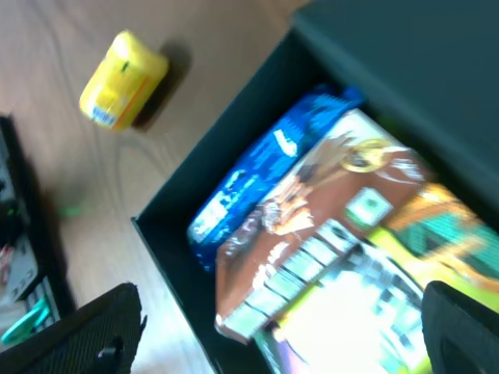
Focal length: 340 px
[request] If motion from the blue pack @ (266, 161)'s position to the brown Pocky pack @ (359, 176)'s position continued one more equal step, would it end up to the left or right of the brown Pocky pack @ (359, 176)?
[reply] right
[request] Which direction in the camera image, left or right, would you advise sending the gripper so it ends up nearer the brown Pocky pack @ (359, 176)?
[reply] right
